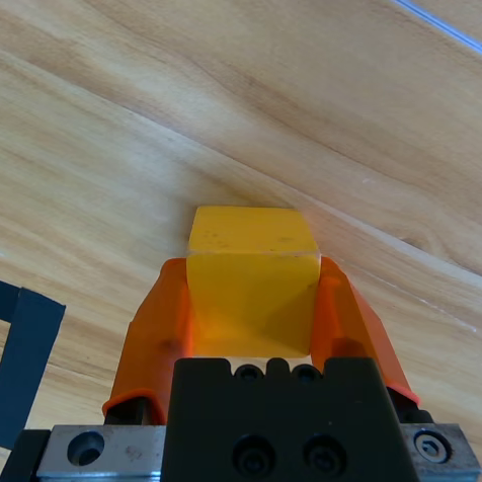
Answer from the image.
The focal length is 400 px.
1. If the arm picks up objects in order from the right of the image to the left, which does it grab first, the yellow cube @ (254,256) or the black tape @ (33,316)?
the yellow cube
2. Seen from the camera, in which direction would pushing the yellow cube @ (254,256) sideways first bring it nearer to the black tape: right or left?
left
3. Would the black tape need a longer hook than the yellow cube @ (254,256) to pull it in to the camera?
yes
